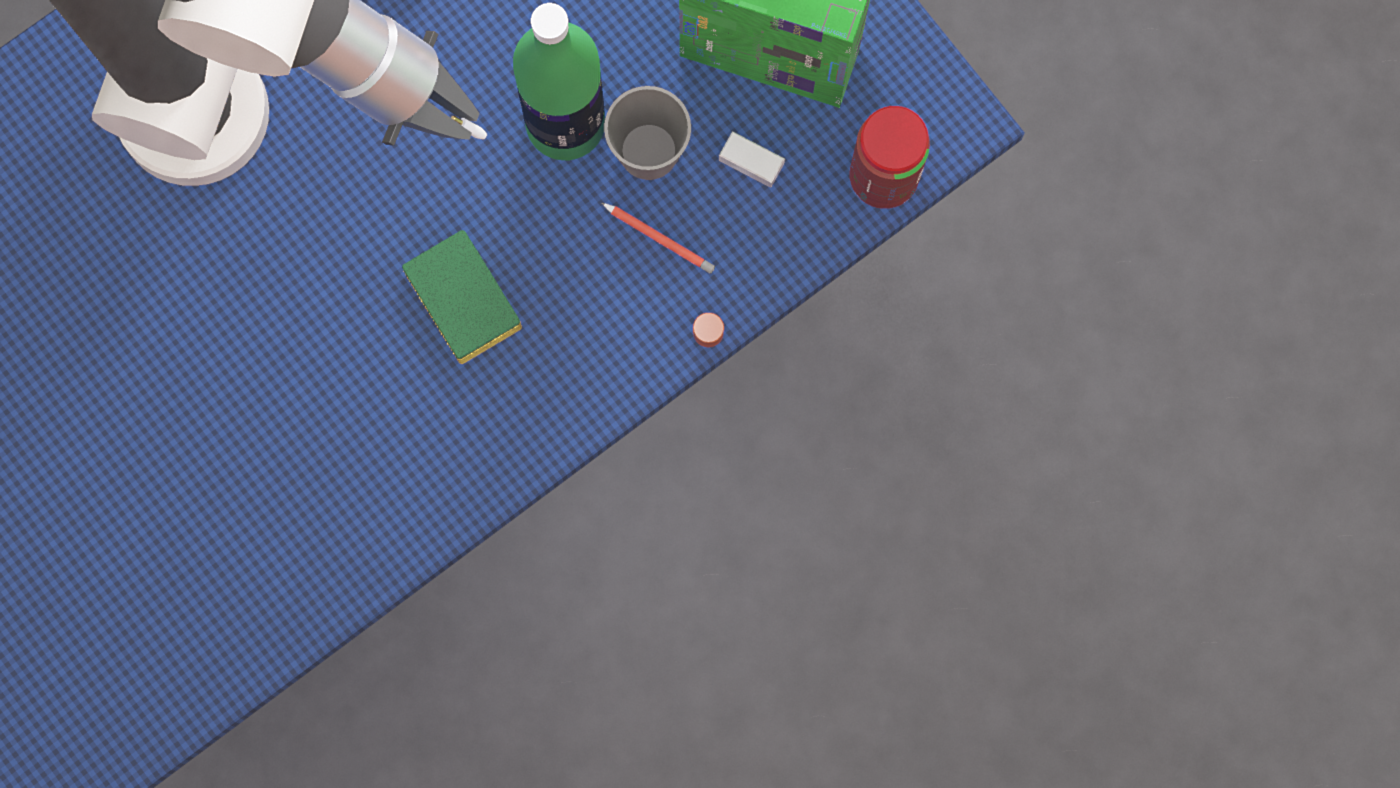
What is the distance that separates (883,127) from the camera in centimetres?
236.9

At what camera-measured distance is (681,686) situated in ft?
10.647

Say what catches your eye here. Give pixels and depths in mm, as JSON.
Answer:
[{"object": "pen", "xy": [660, 238], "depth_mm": 2478}, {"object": "jar", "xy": [889, 157], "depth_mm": 2364}]

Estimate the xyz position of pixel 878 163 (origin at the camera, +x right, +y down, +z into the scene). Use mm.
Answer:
(159, -206, 2363)

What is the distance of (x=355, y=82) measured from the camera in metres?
2.123

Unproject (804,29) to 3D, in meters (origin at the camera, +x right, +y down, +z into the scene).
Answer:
(0.092, -0.319, 2.320)

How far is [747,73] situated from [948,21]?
0.957 metres

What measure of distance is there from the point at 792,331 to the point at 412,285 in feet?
3.120

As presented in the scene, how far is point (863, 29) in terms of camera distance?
8.058 feet

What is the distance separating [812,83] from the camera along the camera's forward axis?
8.079 ft

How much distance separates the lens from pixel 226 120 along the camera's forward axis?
2.466m

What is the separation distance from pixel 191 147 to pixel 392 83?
12.39 inches

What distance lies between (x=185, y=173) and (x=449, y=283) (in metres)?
0.267

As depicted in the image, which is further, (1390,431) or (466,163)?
(1390,431)

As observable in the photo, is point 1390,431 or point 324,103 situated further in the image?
point 1390,431

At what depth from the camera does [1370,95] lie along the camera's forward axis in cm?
338.4

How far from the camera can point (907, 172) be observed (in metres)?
2.379

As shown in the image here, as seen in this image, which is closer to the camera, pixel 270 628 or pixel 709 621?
pixel 270 628
